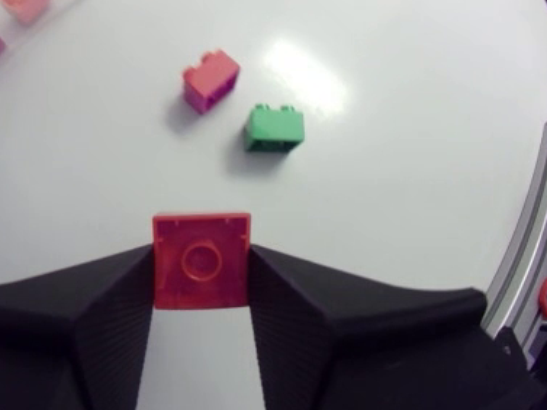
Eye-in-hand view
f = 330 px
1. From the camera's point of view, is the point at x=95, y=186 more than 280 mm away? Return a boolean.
false
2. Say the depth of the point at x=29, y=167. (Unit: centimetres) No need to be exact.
18
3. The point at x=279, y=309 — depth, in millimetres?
72
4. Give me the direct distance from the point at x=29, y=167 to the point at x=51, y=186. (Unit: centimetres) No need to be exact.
2
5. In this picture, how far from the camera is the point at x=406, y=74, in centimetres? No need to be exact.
25
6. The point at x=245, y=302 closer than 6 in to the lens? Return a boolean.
true
